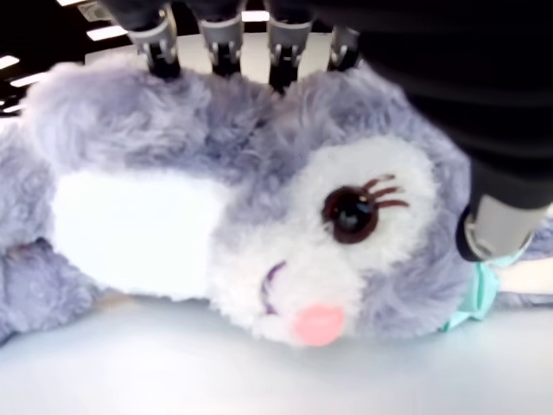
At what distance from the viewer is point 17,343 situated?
12.6 centimetres

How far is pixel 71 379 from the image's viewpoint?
11.1 cm

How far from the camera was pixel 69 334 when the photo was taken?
0.459 feet

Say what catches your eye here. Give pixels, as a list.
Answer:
- doll (285, 225)

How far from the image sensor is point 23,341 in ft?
0.419

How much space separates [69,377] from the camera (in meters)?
0.112
